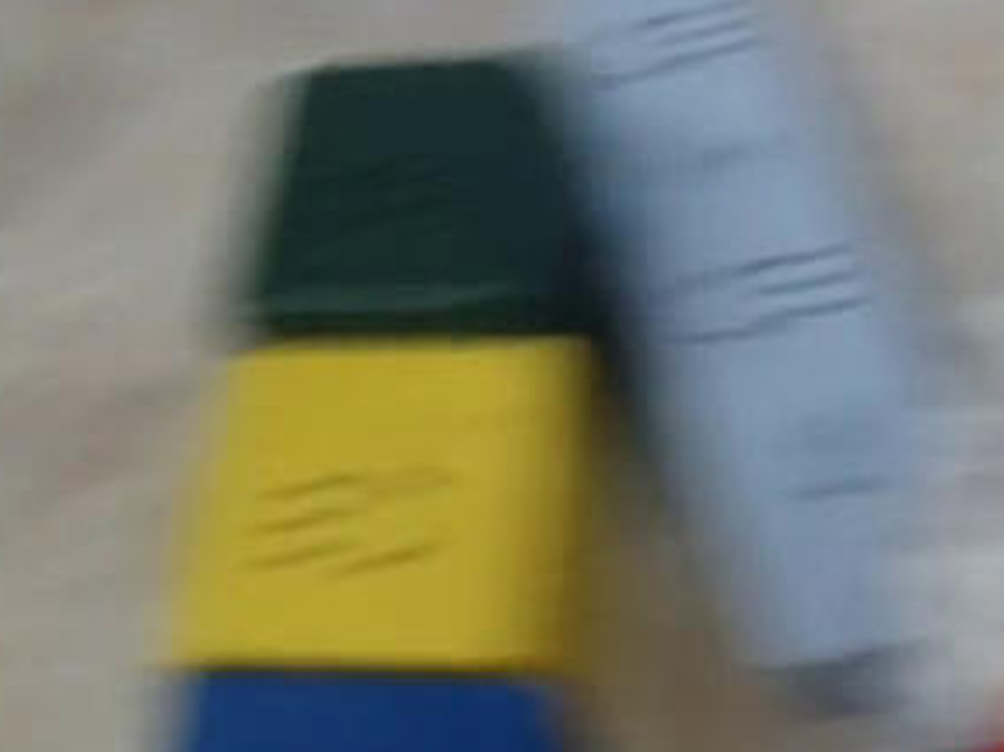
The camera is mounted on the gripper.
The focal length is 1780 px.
**Direction in the image for moving the yellow plastic socket cube at (393, 487) to the dark green plastic socket cube at (425, 190)? Answer up or down.**
Up

**With fingers that open to 10 centimetres, is the yellow plastic socket cube at (393, 487) narrow enough for the gripper to close around it? True or false?**
True

**Is the dark green plastic socket cube at (425, 190) more than 12 centimetres wide? True or false?**
False

